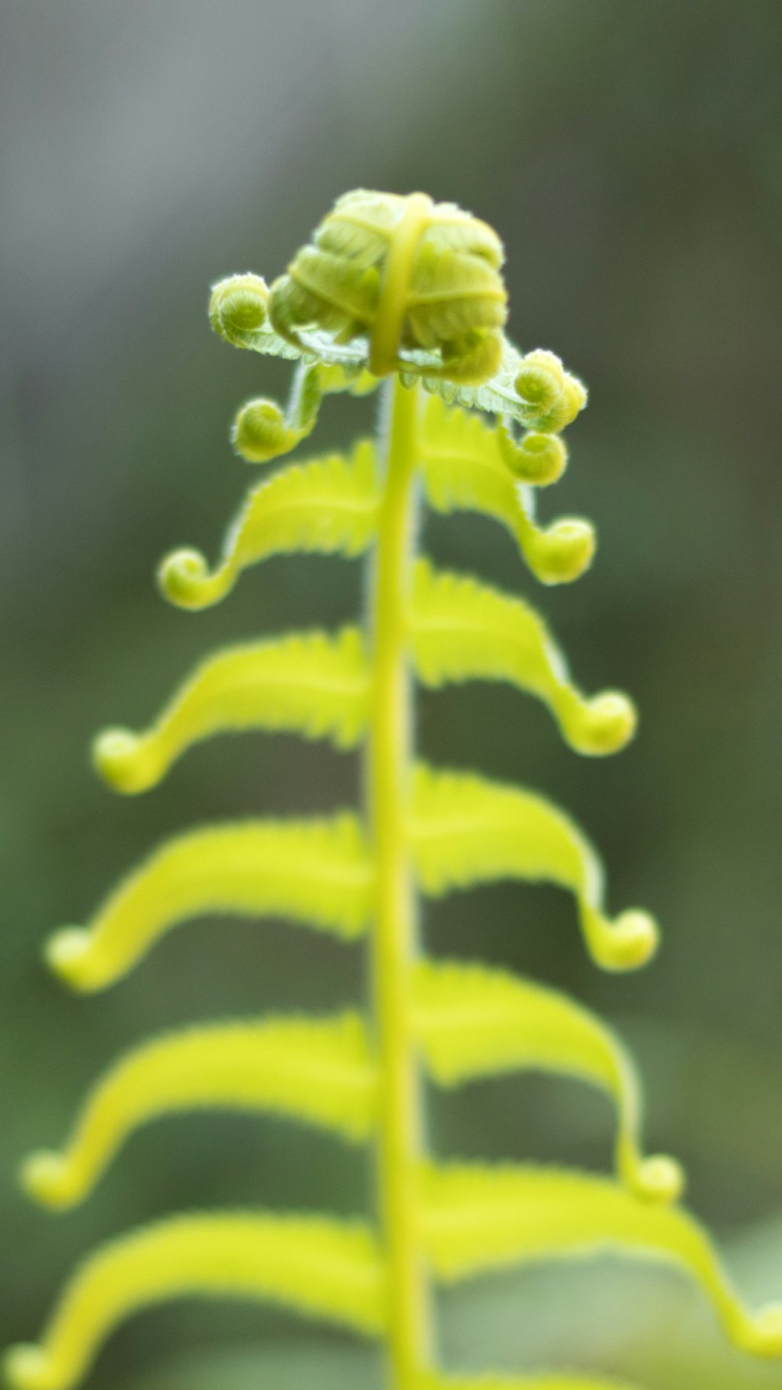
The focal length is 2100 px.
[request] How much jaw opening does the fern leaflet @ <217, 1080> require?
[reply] 8 millimetres
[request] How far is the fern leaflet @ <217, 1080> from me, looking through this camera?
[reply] 189 millimetres
